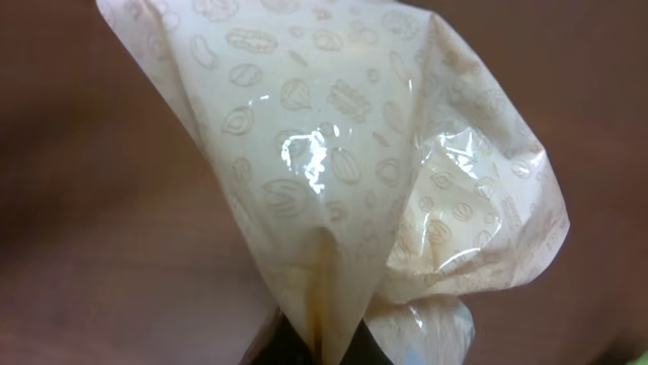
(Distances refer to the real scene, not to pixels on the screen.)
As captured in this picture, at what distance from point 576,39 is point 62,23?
2.079ft

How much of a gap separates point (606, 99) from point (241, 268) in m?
0.475

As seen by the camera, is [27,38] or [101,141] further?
[27,38]

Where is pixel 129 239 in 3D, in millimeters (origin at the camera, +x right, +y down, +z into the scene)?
(-165, 51, 281)

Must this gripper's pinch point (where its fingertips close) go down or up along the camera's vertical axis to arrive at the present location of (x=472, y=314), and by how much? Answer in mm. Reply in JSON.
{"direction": "down", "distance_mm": 79}

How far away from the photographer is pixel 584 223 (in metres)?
0.338

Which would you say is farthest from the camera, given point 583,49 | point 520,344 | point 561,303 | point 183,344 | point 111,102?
point 583,49

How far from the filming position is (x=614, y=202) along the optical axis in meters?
0.356

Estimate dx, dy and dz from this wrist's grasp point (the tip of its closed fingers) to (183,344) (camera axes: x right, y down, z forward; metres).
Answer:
(-0.103, 0.088, 0.151)

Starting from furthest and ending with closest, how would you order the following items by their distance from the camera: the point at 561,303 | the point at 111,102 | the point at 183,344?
the point at 111,102
the point at 561,303
the point at 183,344

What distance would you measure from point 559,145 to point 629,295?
0.173m

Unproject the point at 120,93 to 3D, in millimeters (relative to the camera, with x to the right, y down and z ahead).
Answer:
(-222, -97, 363)

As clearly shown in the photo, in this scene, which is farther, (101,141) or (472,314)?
(101,141)

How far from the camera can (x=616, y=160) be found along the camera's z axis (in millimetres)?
389

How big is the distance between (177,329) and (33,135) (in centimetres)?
24.9

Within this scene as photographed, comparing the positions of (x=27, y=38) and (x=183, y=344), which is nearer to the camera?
(x=183, y=344)

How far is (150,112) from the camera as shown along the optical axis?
354mm

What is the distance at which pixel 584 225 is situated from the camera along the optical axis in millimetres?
337

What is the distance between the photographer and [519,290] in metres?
0.294

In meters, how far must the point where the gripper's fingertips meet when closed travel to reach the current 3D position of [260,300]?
0.190

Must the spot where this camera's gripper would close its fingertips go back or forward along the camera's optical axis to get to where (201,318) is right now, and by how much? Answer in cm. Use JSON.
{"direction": "forward", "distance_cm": 16.1}

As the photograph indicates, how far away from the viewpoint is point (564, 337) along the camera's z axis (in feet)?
0.908

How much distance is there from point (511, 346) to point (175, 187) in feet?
1.069

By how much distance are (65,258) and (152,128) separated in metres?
0.144

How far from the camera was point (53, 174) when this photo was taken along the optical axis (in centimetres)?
30.5

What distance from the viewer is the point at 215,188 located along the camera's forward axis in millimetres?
314

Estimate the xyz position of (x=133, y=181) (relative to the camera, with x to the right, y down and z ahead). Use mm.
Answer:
(-178, 1, 309)
